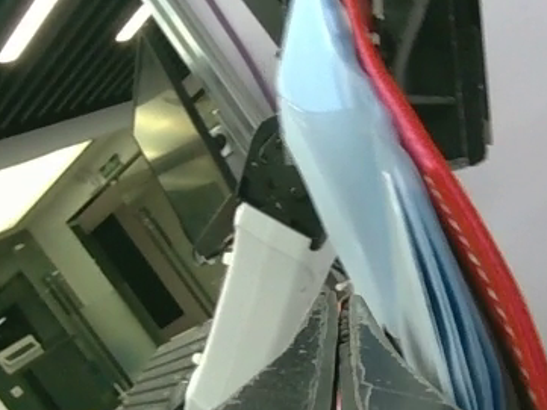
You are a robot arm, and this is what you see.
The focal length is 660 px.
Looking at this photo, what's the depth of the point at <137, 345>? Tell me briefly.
503 cm, roughly.
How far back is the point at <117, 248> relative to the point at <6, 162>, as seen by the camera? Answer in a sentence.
The point at <117, 248> is 70 cm farther back.
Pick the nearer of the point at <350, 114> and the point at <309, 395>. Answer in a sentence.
The point at <309, 395> is nearer the lens.
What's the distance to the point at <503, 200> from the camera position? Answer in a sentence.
I'd estimate 65 cm.
